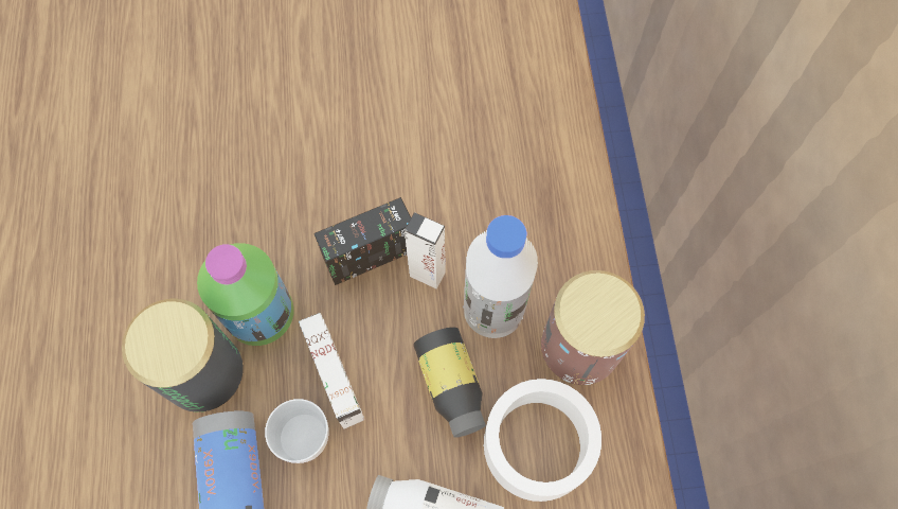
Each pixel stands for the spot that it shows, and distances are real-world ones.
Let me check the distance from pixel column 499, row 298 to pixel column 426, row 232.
~84mm
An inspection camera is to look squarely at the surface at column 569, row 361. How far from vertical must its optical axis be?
~90 degrees
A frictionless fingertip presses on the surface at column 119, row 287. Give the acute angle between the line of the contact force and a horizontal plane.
~90 degrees
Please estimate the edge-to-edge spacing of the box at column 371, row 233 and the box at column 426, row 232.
~10mm
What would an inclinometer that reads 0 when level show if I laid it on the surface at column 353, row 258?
~90 degrees
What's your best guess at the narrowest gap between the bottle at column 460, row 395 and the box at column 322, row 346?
~62mm
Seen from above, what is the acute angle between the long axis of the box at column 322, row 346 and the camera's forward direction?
~24 degrees
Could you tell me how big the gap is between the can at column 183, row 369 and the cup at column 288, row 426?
~49mm
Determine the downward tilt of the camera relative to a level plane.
~68 degrees
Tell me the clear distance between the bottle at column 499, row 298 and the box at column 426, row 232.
~29mm
